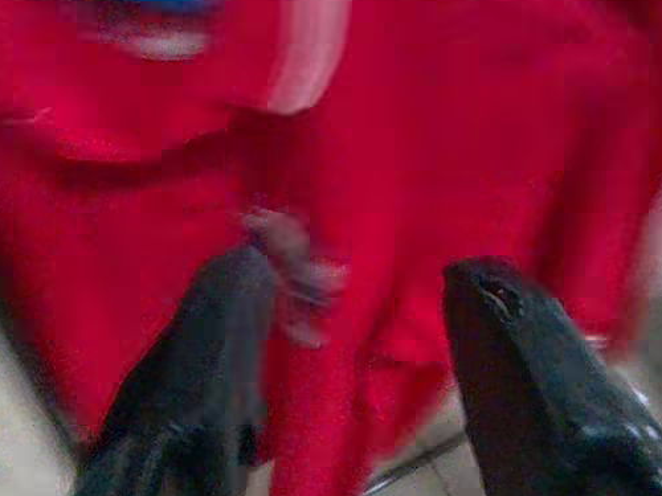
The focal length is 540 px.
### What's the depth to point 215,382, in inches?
2.6 inches

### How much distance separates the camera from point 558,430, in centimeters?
6.3 centimeters

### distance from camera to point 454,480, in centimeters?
85.6 centimeters

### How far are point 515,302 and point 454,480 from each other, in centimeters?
87.2 centimeters

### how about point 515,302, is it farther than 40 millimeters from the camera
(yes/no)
Yes

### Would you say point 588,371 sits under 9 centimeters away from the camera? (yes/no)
Yes

